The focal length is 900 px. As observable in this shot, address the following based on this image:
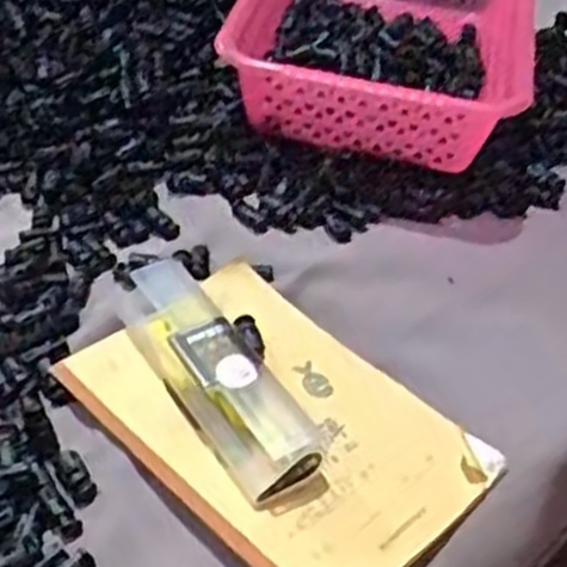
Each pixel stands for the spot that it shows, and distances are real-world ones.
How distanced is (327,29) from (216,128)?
14.1cm

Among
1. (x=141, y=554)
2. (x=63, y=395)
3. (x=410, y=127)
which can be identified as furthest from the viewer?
(x=410, y=127)

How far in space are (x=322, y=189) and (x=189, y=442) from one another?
22.8cm

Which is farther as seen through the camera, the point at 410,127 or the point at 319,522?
the point at 410,127

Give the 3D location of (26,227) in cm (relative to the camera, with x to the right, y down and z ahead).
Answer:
(-17.1, -3.7, 59.3)

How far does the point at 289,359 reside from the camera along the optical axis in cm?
52.5

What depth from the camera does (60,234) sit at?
589 mm

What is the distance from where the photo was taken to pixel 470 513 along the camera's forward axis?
1.522 feet

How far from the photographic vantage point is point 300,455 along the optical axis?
18.12 inches

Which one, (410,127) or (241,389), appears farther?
(410,127)

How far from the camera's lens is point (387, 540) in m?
0.442

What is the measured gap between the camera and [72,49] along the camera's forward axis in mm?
669

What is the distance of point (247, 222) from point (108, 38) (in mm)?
190

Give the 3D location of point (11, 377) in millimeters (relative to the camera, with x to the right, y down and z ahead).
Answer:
(-151, 52, 493)

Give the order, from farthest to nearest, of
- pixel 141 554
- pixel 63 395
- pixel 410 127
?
pixel 410 127 > pixel 63 395 > pixel 141 554

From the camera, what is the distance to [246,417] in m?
0.448

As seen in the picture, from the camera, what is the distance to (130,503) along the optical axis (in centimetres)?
44.6

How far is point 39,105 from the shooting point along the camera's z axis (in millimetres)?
648

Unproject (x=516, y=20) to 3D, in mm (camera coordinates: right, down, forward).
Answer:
(178, -202, 700)

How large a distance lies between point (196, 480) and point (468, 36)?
0.509 metres

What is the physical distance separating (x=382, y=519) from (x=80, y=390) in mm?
173

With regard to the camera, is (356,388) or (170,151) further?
(170,151)

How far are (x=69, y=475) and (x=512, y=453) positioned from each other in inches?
9.29
